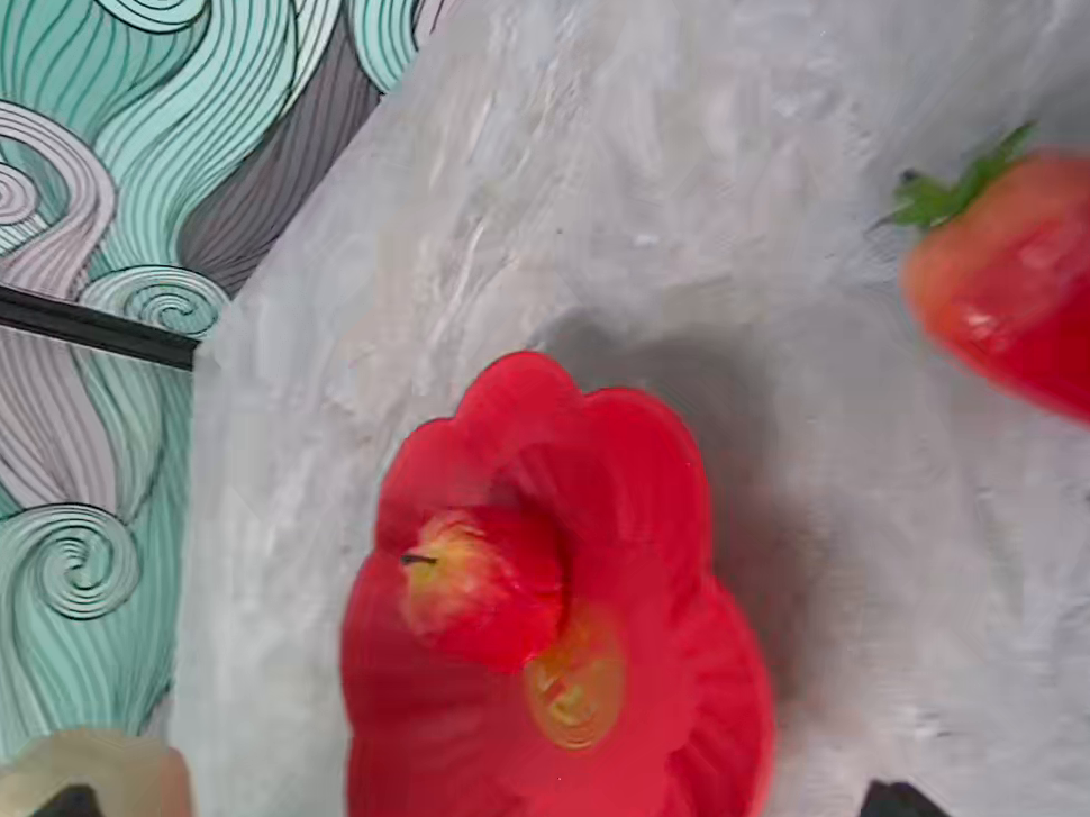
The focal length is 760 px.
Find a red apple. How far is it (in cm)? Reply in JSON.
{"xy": [481, 565], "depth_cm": 31.9}
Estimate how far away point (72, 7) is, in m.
0.590
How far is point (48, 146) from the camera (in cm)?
69.9
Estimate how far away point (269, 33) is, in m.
0.623
